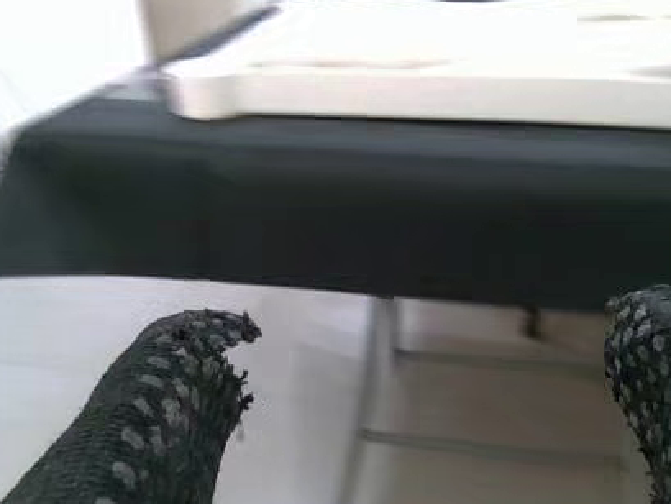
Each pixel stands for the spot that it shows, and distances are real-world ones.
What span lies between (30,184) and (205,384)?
561 millimetres

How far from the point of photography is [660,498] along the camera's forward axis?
0.271 ft

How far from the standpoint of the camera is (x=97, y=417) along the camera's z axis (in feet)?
0.233

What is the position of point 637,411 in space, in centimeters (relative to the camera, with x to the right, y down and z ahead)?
(4.2, 2.2, 8.9)

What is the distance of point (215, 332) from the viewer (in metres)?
0.093

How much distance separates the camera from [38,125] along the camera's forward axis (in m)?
0.590

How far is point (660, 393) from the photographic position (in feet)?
0.273

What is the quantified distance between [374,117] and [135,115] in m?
0.217

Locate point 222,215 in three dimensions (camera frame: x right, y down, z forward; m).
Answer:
(-0.094, -0.030, 0.559)

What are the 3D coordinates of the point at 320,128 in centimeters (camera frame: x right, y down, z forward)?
(-1.2, -10.5, 57.2)

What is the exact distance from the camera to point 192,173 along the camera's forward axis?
21.91 inches

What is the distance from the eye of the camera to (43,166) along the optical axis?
0.580m

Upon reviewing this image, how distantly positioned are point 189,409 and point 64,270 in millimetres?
578

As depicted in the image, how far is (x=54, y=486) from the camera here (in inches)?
2.47

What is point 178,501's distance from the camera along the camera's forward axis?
0.073 meters
